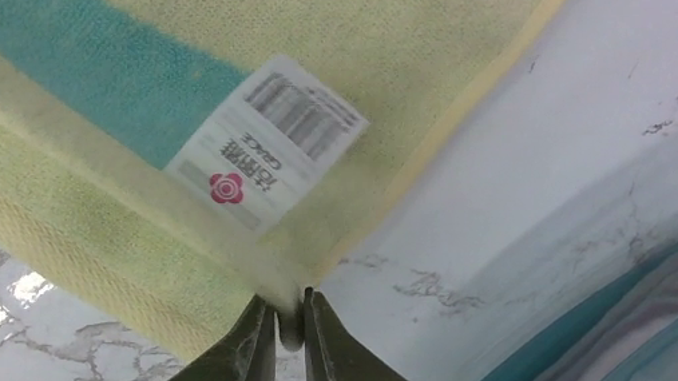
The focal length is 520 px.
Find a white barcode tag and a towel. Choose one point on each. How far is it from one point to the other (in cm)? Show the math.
White barcode tag: pixel (273, 138), depth ≈ 16.2 cm
Towel: pixel (55, 47), depth ≈ 14.4 cm
Offset in the image plane ≈ 6.4 cm
Depth offset = 16.2 − 14.4 = 1.8 cm
Distance = √(offset in the image plane² + depth offset²) = √(6.4² + 1.8²) = 6.6 cm
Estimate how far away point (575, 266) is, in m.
0.214
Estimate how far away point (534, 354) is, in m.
0.213
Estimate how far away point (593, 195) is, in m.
0.205
